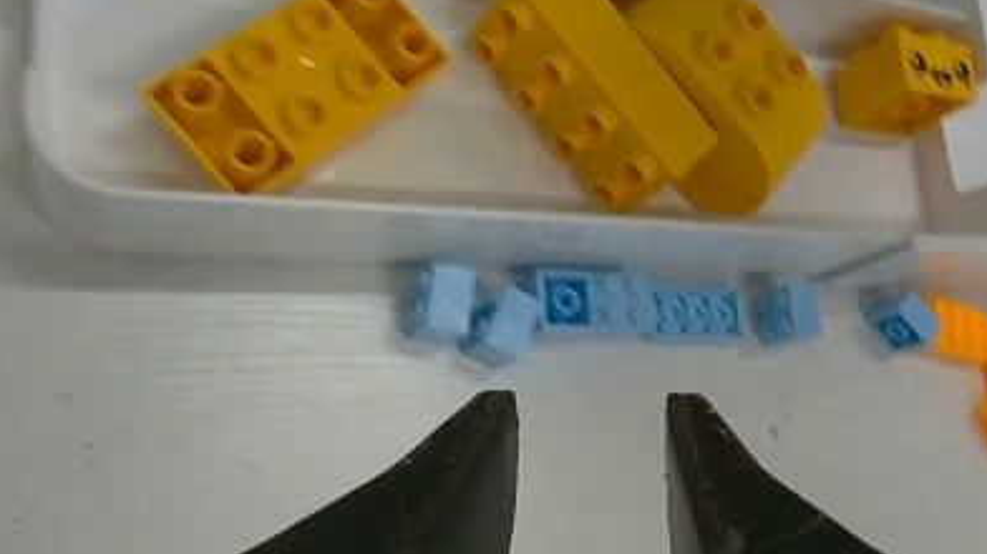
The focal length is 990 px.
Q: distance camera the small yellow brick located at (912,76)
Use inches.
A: Around 11.7 in.
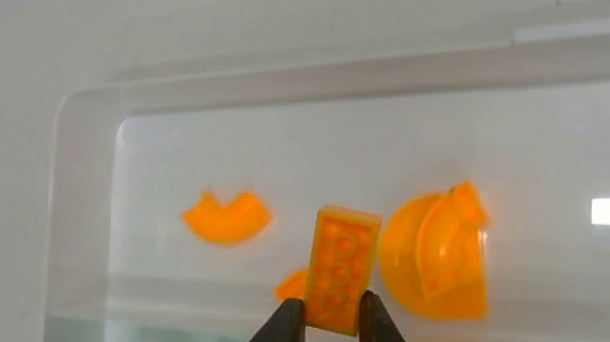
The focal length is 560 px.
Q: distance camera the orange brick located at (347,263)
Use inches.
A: Around 5.7 in.
